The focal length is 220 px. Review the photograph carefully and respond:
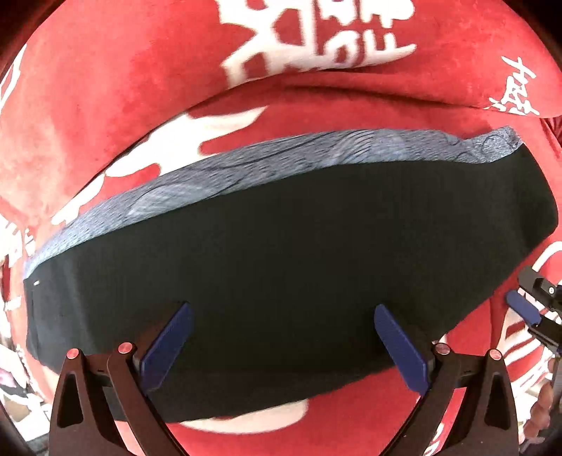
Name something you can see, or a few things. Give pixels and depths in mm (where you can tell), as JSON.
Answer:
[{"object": "red blanket", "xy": [105, 105]}, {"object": "black pants", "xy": [298, 252], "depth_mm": 157}]

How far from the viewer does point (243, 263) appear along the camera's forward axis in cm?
15.9

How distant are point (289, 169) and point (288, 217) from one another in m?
0.040

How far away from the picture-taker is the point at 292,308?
14.9 cm

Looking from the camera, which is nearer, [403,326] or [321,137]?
[403,326]

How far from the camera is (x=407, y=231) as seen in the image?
0.504ft

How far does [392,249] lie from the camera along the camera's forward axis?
151mm

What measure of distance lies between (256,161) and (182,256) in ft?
0.324

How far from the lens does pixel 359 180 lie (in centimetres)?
16.4

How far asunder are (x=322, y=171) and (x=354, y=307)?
0.107 metres

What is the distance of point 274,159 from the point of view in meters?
0.171

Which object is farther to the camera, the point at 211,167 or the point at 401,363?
the point at 211,167

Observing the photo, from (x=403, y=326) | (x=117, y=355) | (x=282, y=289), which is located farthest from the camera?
(x=282, y=289)

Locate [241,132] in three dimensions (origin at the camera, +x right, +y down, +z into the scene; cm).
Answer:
(-4.0, -10.7, 19.8)

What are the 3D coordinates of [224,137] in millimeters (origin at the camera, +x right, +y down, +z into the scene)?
(-57, -103, 198)

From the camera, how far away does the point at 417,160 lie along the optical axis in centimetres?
16.8

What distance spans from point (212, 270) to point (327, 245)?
8.9cm

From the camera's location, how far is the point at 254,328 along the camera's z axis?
0.148 metres
